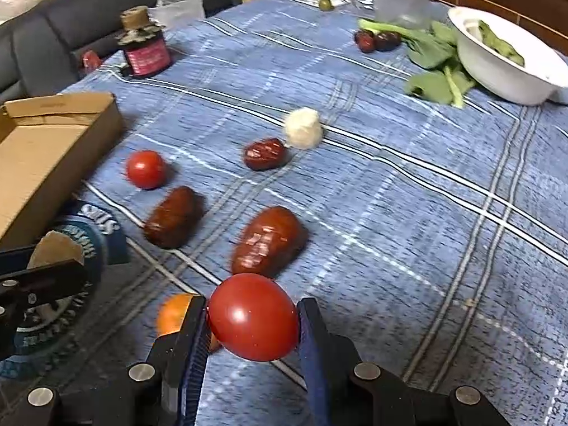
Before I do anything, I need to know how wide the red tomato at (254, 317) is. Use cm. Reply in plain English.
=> Side to side, the width of the red tomato at (254, 317) is about 3.2 centimetres.
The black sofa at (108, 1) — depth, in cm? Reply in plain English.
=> The distance from the camera to the black sofa at (108, 1) is 94.4 centimetres.
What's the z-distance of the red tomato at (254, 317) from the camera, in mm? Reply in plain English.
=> The camera is separated from the red tomato at (254, 317) by 104 millimetres.
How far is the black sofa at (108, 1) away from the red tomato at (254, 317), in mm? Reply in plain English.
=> Straight-line distance, the black sofa at (108, 1) to the red tomato at (254, 317): 1248 millimetres.
